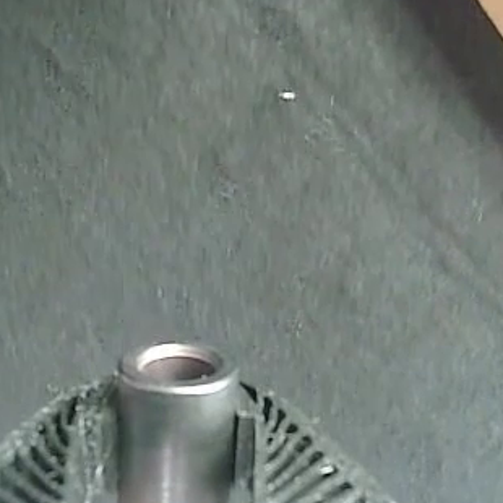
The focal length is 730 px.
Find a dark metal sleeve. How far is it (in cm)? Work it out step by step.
Location: (177, 390)
Endpoints: (117, 465), (232, 465)
Apparent size = 232 - 117 = 115 px
True size ≈ 1.9 cm
Depth = focal length × true size / apparent size = 730 × 1.9 / 115 = 12.1 cm
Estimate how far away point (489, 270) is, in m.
0.260
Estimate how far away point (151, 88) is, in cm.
23.6
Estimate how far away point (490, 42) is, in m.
0.254
